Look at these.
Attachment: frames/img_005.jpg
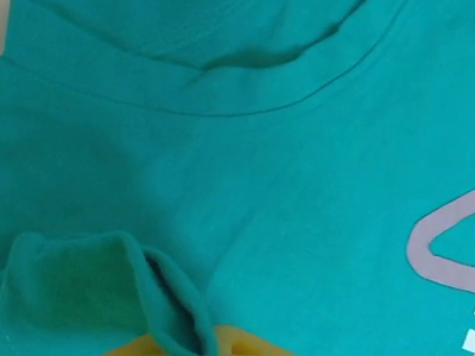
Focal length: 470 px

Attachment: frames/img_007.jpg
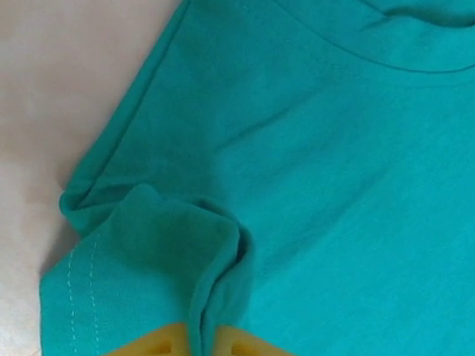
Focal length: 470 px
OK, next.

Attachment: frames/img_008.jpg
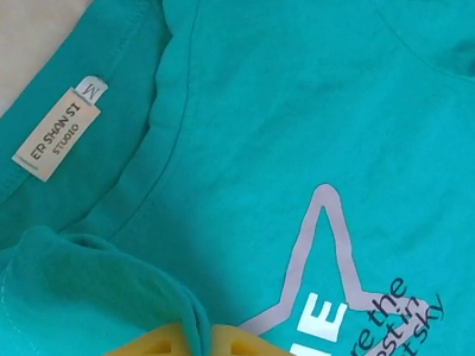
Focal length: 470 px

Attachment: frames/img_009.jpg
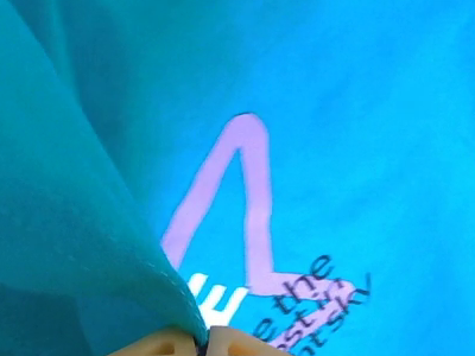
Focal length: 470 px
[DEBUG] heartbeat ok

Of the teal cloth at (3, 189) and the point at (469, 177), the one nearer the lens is the teal cloth at (3, 189).
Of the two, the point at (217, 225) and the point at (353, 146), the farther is the point at (353, 146).
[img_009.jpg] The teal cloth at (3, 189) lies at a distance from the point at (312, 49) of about 11.6 centimeters.
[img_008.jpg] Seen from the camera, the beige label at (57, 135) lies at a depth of 18.8 centimeters.
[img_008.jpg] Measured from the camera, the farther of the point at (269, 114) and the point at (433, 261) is the point at (433, 261).
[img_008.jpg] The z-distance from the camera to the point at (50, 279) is 11.9 centimeters.
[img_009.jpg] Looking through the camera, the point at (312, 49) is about 17.2 centimeters away.
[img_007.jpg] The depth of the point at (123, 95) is 11.6 centimeters.
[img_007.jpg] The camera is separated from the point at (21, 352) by 12.1 centimeters.
